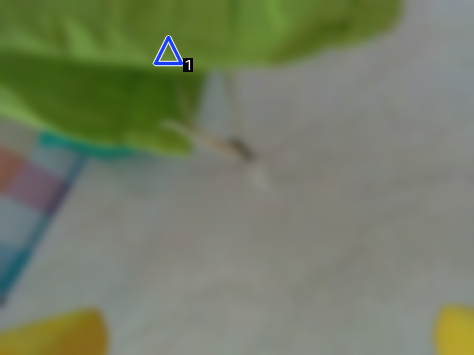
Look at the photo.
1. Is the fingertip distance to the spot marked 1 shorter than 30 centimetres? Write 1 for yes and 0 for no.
1
